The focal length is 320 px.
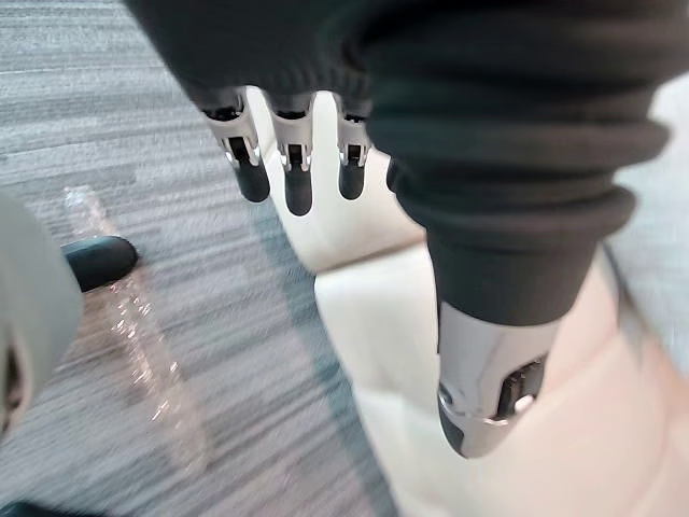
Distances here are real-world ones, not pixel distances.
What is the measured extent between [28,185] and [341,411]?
0.634 m

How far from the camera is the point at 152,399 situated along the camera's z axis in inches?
20.15

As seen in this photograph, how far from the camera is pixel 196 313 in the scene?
1.822ft

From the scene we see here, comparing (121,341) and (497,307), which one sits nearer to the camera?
(497,307)

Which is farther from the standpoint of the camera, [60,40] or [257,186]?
[60,40]

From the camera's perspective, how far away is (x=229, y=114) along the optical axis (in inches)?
4.70

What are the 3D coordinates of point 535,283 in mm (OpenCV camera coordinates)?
(35, 3, 62)

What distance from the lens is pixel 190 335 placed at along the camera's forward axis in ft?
1.793

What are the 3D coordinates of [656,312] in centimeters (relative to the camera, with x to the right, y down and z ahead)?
(38.7, 6.0, 40.9)

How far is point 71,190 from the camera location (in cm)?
50.5

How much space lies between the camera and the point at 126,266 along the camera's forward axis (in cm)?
51.1

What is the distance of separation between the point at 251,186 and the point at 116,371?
49.3 centimetres

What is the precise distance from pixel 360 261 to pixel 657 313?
383mm

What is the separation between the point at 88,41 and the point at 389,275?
639 mm

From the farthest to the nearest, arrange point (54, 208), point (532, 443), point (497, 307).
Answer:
1. point (54, 208)
2. point (532, 443)
3. point (497, 307)

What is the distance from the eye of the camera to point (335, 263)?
467mm

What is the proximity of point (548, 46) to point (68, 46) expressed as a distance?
76.5cm

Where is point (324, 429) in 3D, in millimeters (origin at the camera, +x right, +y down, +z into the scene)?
(-51, 313, 624)

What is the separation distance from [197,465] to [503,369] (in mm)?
614

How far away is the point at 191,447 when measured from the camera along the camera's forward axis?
52.8cm

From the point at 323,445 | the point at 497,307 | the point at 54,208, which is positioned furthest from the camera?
the point at 323,445

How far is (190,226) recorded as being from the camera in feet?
1.867

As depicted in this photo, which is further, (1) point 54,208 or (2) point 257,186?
(1) point 54,208
